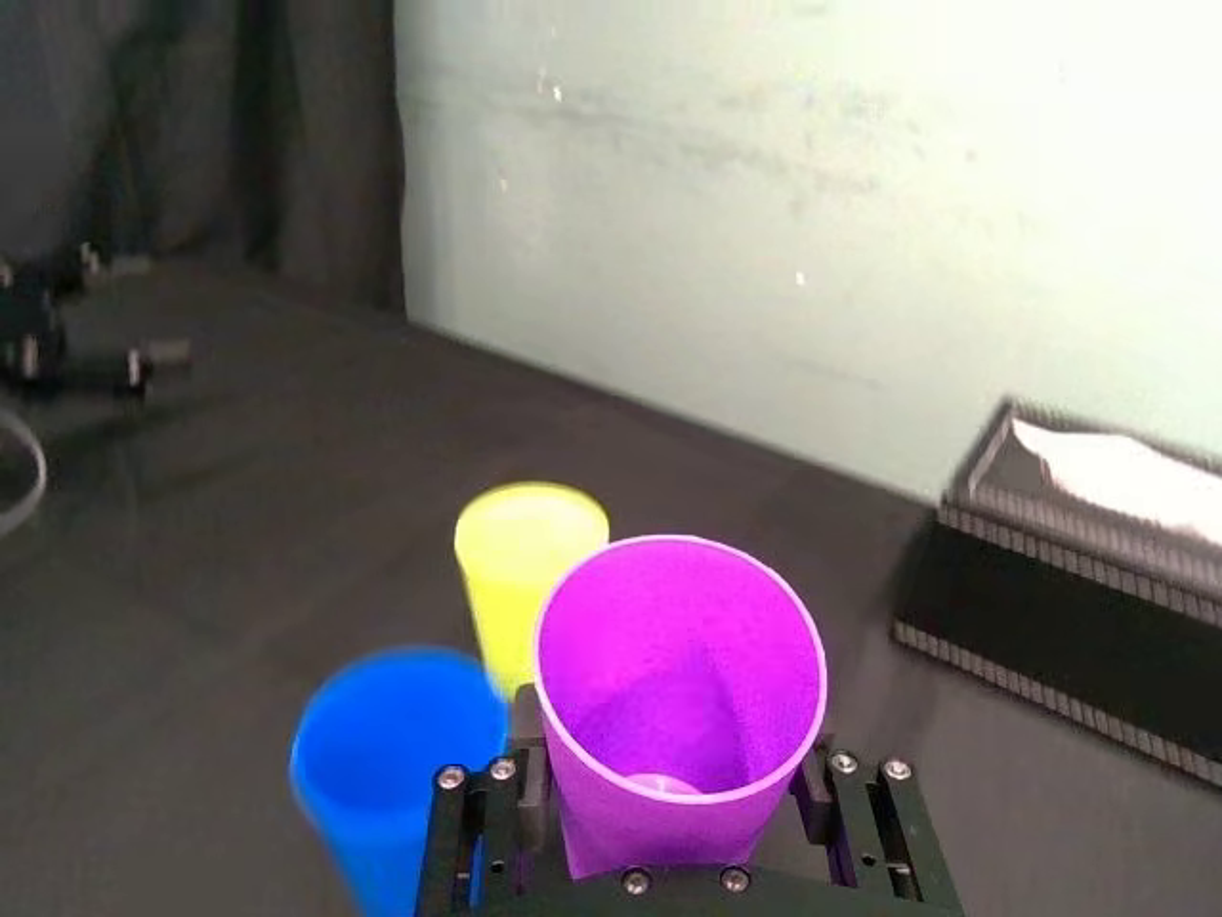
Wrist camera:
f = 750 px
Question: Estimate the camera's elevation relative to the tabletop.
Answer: It's 28 centimetres up.

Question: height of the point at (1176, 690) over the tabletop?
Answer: Its height is 5 centimetres.

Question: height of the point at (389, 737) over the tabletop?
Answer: It's 5 centimetres up.

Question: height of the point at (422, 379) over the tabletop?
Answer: It's 0 centimetres up.

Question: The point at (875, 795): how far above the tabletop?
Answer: It's 15 centimetres up.

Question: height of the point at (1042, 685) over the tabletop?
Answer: Its height is 2 centimetres.

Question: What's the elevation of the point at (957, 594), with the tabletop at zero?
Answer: It's 5 centimetres up.

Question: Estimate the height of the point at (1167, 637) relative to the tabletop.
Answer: Its height is 7 centimetres.

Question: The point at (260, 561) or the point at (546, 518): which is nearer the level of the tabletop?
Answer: The point at (260, 561) is lower.

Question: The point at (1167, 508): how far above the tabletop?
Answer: It's 10 centimetres up.

